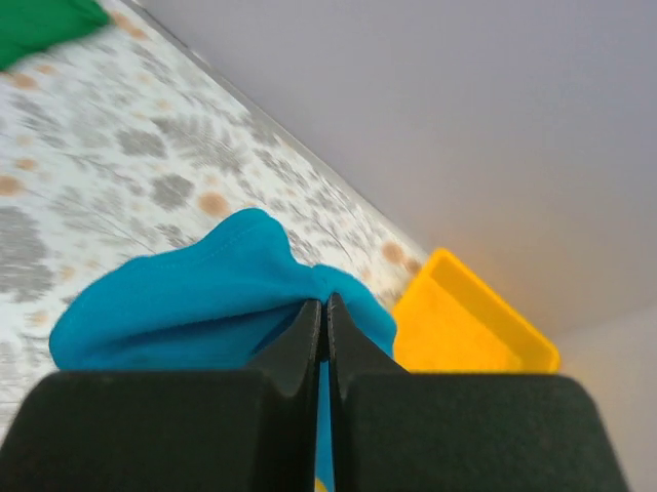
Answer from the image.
**Question:** Judge whether the point at column 384, row 406 lies more than 0.01 m away from the camera.
[A] No
[B] Yes
**Answer:** [B] Yes

**Question:** Of the two, the point at column 131, row 110 and the point at column 452, row 64, which is closest to the camera?
[A] the point at column 131, row 110
[B] the point at column 452, row 64
**Answer:** [B] the point at column 452, row 64

**Question:** Roughly how far is the point at column 452, row 64 from the point at column 474, row 140 in the actual scene?
[A] 0.102 m
[B] 0.333 m
[C] 0.056 m
[D] 0.184 m
**Answer:** [A] 0.102 m

**Question:** distance camera the point at column 636, row 364
[A] 0.265 m
[B] 0.485 m
[C] 0.890 m
**Answer:** [B] 0.485 m

**Question:** The point at column 491, row 309 is how far from the camera?
[A] 0.620 m
[B] 0.408 m
**Answer:** [A] 0.620 m

**Question:** From the camera, how far is the point at column 474, row 140?
[A] 0.333 m
[B] 0.526 m
**Answer:** [B] 0.526 m

**Question:** The point at column 384, row 406 from the point at column 636, row 364, distance?
[A] 0.599 m
[B] 1.120 m
[C] 0.171 m
[D] 0.320 m
**Answer:** [A] 0.599 m

**Question:** How far off is the point at column 107, row 162 from whoever took this picture?
[A] 0.557 m
[B] 0.346 m
**Answer:** [A] 0.557 m

